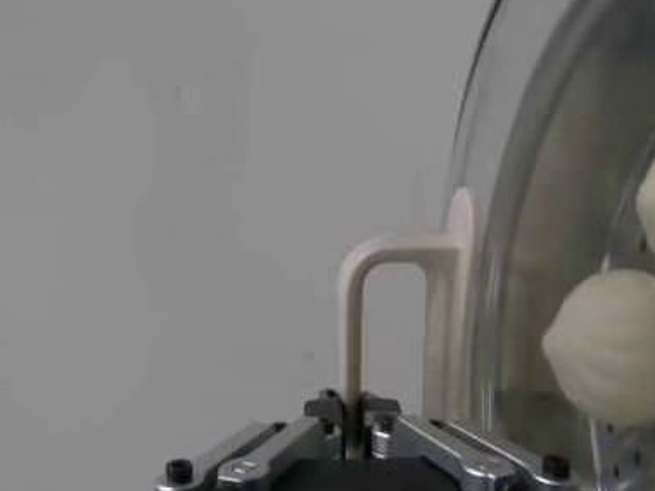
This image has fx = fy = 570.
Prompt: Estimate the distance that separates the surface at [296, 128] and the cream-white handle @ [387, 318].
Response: 7.5 inches.

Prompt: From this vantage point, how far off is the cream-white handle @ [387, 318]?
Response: 20.5 inches.

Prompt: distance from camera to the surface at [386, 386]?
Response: 20.6 inches.

